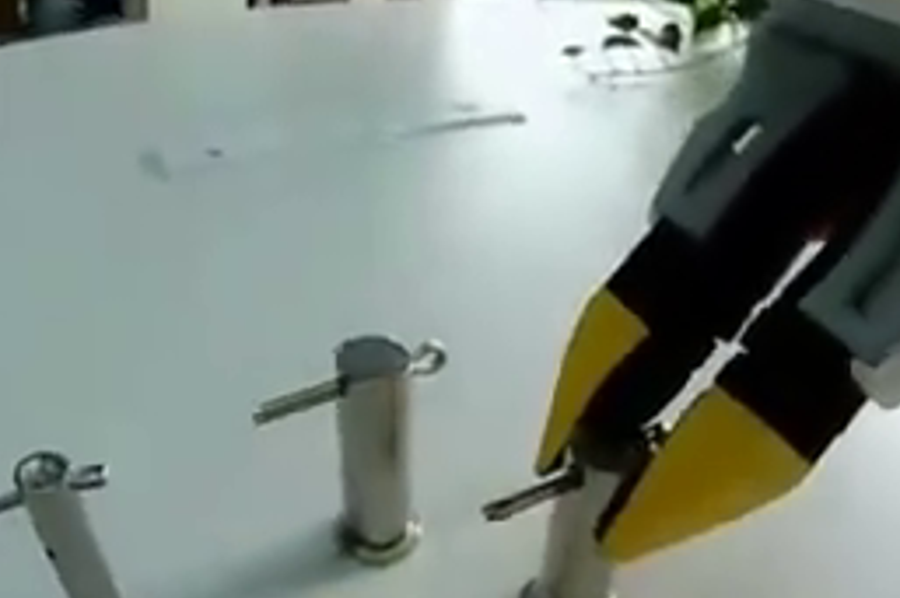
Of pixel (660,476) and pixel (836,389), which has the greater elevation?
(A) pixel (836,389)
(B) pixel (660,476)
(A)
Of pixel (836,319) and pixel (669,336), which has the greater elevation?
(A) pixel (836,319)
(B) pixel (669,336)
(A)
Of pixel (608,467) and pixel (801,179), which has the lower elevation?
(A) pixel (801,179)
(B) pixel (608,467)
(B)
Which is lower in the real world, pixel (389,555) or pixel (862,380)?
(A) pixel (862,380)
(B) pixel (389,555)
(B)
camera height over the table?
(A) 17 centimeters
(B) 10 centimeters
(A)
